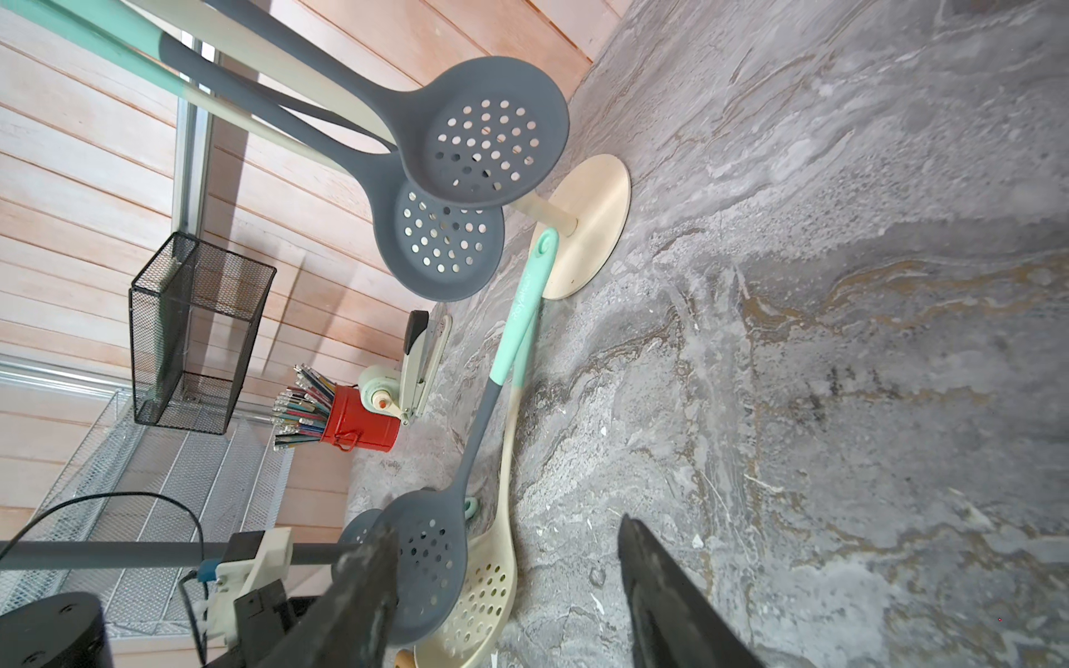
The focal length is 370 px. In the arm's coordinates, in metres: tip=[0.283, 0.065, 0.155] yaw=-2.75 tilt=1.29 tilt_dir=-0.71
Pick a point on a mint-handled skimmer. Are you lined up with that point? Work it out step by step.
Mint-handled skimmer: at (417, 520)
Where the gripper would land if lowered vertically: (791, 564)
Offset right in the picture ≈ -0.250 m
Offset up in the picture ≈ 0.035 m
Picture right, in the arm's axes = (cos(yaw), sin(yaw)) = (cos(-2.75), sin(-2.75)) = (-0.924, -0.382)
Picture up, in the arm's axes = (-sin(yaw), cos(yaw)) = (0.382, -0.924)
Move = offset right × picture right + offset up × picture up = -0.250 × (-0.924, -0.382) + 0.035 × (0.382, -0.924) = (0.244, 0.063) m
New position = tip + move = (0.283, 0.065) + (0.244, 0.063) = (0.527, 0.128) m
Length of the move = √(0.244² + 0.063²) = 0.252 m
Lined up (within 0.02 m)? 0.252 ≥ 0.02, so no
